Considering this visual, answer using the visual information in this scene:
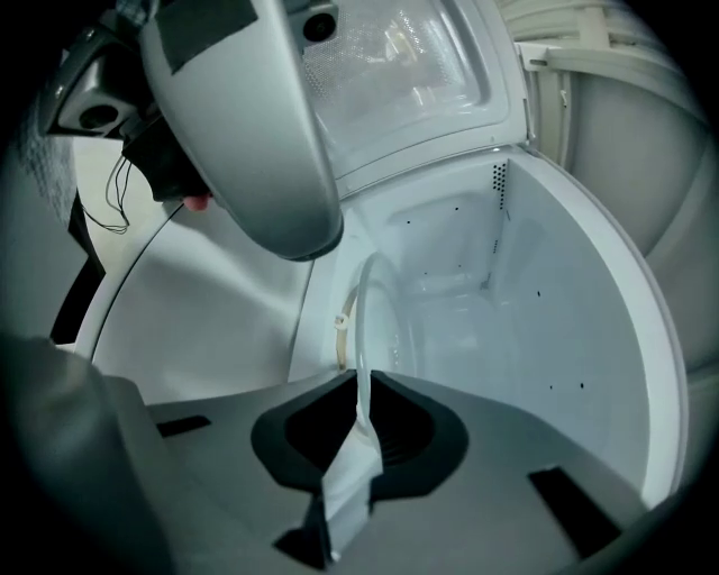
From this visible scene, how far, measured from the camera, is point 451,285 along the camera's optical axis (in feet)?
1.003

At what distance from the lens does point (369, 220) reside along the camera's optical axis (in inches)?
7.55

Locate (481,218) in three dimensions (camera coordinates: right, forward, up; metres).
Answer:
(0.140, 0.168, 0.079)

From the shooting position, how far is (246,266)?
0.118m

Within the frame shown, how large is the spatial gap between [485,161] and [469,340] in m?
0.280

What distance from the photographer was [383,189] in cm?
15.5

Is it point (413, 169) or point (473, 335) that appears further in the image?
point (473, 335)

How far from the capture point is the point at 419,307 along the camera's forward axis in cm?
34.7

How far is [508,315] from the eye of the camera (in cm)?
20.6

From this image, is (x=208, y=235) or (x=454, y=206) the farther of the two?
(x=454, y=206)

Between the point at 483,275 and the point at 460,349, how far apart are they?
13.9 centimetres

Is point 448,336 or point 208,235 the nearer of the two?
point 208,235

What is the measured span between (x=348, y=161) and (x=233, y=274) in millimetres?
143

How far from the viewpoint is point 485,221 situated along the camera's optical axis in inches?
6.68

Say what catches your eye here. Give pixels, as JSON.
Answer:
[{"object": "plate", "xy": [380, 298]}]

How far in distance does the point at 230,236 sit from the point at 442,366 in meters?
0.353

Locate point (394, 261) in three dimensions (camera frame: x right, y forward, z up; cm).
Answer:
(5.2, 26.6, 3.9)

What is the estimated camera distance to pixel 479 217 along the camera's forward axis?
168mm
